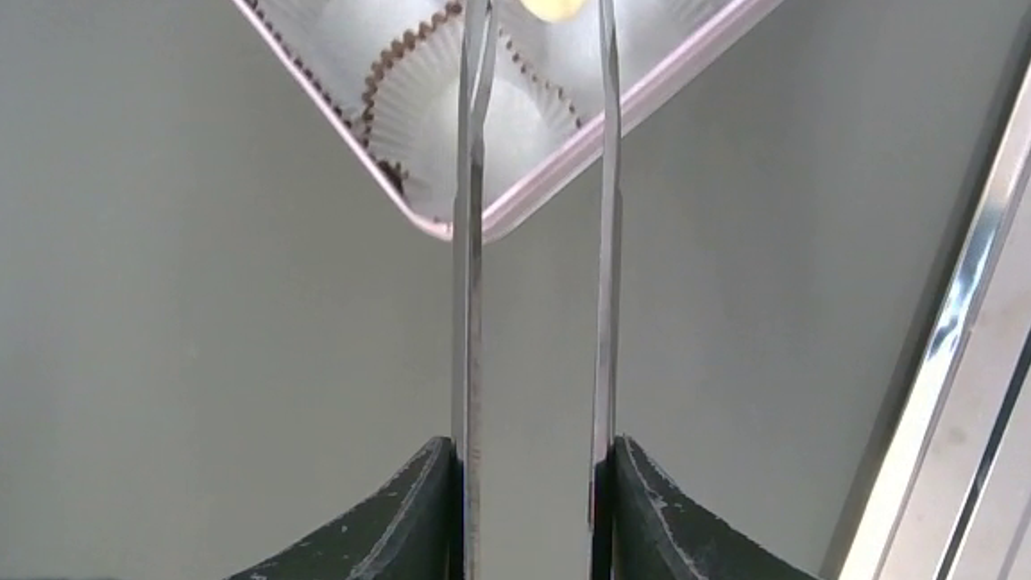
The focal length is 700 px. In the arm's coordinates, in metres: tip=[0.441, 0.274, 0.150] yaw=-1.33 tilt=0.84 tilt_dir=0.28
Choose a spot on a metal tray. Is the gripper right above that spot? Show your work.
Metal tray: at (1003, 475)
Where the gripper would land: (551, 398)
Error right in the image: about 0.177 m
Error up in the image: about -0.028 m
Image right, in the arm's axes = (cos(yaw), sin(yaw)) = (cos(-1.33), sin(-1.33)) = (0.238, -0.971)
Image up, in the arm's axes = (-sin(yaw), cos(yaw)) = (0.971, 0.238)
Move = error right * image right + error up * image up = 0.177 * (0.238, -0.971) + (-0.028) * (0.971, 0.238) = (0.015, -0.179) m
New position = tip + move = (0.441, 0.274) + (0.015, -0.179) = (0.456, 0.095) m
Length of the move = sqrt(0.015^2 + (-0.179)^2) = 0.180 m
Lined up (within 0.02 m)? 0.180 >= 0.02, so no
